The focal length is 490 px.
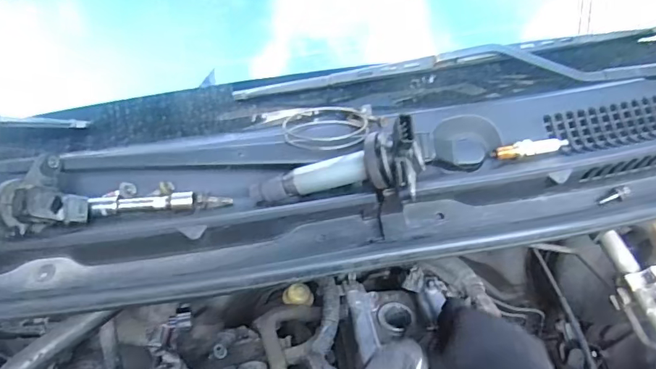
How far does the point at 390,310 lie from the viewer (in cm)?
63.2

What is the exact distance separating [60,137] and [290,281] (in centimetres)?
25.5

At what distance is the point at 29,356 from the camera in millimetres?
496

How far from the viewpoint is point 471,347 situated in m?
0.43

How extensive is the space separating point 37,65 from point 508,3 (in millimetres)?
2375

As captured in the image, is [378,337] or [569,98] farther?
[378,337]

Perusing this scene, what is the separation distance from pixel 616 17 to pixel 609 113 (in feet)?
4.58

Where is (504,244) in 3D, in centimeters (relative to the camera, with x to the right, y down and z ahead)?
(13.6, 4.6, 37.7)

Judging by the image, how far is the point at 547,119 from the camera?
472 millimetres

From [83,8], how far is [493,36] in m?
2.06

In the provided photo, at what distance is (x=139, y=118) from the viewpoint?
45.0 cm

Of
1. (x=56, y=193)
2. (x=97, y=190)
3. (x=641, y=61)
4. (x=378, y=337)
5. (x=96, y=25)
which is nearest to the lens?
(x=56, y=193)

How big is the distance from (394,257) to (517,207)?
123 millimetres

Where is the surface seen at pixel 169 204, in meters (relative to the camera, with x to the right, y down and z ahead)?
(-0.135, 0.017, 0.416)

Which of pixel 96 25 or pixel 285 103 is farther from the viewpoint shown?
pixel 96 25

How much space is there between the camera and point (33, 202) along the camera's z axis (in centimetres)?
36.3

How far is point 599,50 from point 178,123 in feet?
1.39

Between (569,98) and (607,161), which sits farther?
(569,98)

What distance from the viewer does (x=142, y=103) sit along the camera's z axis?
0.45m

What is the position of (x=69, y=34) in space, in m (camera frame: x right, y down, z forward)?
(-1.309, -0.759, 2.471)

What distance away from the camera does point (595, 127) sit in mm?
474

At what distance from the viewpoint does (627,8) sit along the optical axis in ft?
5.11

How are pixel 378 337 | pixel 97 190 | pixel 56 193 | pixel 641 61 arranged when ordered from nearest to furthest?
pixel 56 193 < pixel 97 190 < pixel 641 61 < pixel 378 337
